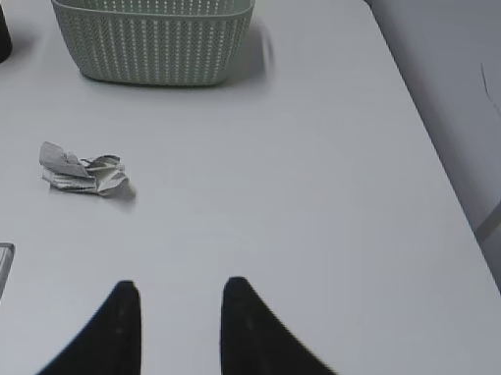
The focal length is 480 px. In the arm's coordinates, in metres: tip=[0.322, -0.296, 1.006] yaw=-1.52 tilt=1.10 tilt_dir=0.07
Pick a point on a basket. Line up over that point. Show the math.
Basket: at (152, 40)
Going straight down, the gripper lands: below the image
Error right in the image ≈ -0.026 m
Error up in the image ≈ 0.356 m
Image right, in the arm's axes = (cos(yaw), sin(yaw)) = (cos(-1.52), sin(-1.52)) = (0.051, -0.999)
Image up, in the arm's axes = (-sin(yaw), cos(yaw)) = (0.999, 0.051)
Move = error right × image right + error up × image up = -0.026 × (0.051, -0.999) + 0.356 × (0.999, 0.051) = (0.354, 0.044) m
New position = tip + move = (0.322, -0.296) + (0.354, 0.044) = (0.676, -0.252) m
Distance to move = √(0.354² + 0.044²) = 0.357 m
Lined up before moving (within 0.02 m)? 0.357 ≥ 0.02, so no
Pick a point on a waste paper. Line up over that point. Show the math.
Waste paper: at (83, 172)
Going straight down, the gripper lands: below the image
Error right in the image ≈ -0.084 m
Error up in the image ≈ 0.228 m
Image right, in the arm's axes = (cos(yaw), sin(yaw)) = (cos(-1.52), sin(-1.52)) = (0.051, -0.999)
Image up, in the arm's axes = (-sin(yaw), cos(yaw)) = (0.999, 0.051)
Move = error right × image right + error up × image up = -0.084 × (0.051, -0.999) + 0.228 × (0.999, 0.051) = (0.223, 0.096) m
New position = tip + move = (0.322, -0.296) + (0.223, 0.096) = (0.545, -0.200) m
Distance to move = √(0.223² + 0.096²) = 0.243 m
Lined up before moving (within 0.02 m)? 0.243 ≥ 0.02, so no
